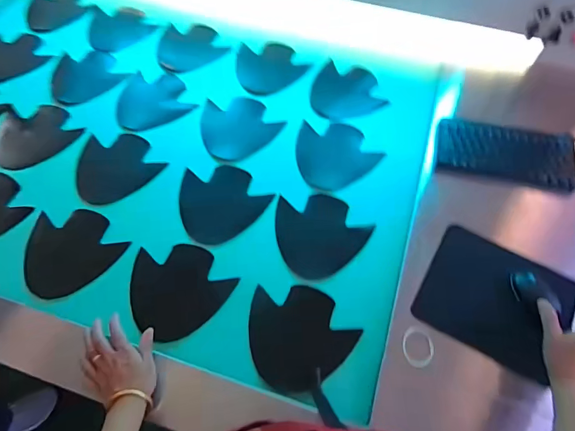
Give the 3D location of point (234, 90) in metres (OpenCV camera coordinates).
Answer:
(-0.134, -0.313, 0.963)

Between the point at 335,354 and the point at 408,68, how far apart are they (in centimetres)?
72.8

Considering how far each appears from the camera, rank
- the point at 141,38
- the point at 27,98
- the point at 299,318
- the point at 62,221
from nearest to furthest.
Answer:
the point at 299,318 < the point at 62,221 < the point at 27,98 < the point at 141,38

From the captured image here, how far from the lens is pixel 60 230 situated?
30.60 inches

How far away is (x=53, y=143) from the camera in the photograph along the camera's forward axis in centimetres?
89.4

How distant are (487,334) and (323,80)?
0.689 metres

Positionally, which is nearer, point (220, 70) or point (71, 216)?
point (71, 216)

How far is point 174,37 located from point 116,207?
0.539m

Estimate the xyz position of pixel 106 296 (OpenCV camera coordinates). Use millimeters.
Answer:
(-345, 154, 727)

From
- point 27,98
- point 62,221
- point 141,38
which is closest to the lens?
point 62,221

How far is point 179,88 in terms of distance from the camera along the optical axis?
3.198 feet

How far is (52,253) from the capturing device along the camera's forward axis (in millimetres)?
747

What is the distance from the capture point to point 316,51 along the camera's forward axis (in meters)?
1.030

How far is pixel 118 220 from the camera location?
2.588 ft

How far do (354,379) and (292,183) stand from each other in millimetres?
411

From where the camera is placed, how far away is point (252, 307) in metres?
0.700

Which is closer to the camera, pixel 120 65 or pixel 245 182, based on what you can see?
pixel 245 182

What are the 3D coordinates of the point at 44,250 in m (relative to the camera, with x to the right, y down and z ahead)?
(-0.477, 0.069, 0.754)

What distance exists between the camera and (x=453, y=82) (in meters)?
0.920

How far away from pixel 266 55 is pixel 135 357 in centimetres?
80.0

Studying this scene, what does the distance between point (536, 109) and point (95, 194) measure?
1156 millimetres

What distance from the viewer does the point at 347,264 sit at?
738 mm

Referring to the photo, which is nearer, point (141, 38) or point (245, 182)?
point (245, 182)
